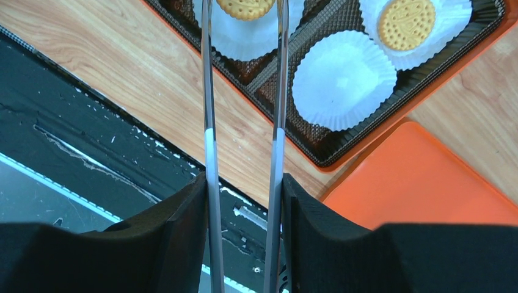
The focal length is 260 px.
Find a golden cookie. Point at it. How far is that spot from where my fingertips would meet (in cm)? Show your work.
Where the fingertips would meet: pixel (246, 179), depth ≈ 14.9 cm
Golden cookie: pixel (407, 19), depth ≈ 23.5 cm
Ahead = object depth − fingertip depth = 23.5 − 14.9 = 8.6 cm
Right of the fingertips ≈ 14.2 cm
Down from the fingertips ≈ -13.3 cm
Straight-line distance = √(ahead² + right² + down²) = √(8.6² + 14.2² + (-13.3)²) = 21.3 cm
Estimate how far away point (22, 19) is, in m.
0.245
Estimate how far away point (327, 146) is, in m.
0.265
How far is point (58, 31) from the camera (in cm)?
24.9
